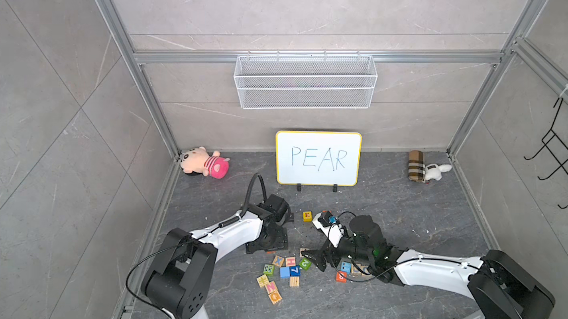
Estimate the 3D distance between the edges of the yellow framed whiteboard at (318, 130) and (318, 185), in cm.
20.4
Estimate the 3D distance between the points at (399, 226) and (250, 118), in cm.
69.1
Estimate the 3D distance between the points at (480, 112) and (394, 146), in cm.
33.6
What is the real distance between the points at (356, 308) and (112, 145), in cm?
85.5
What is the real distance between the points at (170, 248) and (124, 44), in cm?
72.3
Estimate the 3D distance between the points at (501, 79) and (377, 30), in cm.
47.1
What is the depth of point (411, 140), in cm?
124.0
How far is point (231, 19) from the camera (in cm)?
85.7
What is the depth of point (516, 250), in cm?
92.9
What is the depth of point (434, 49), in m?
0.93
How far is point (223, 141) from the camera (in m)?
1.24
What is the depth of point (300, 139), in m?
1.02
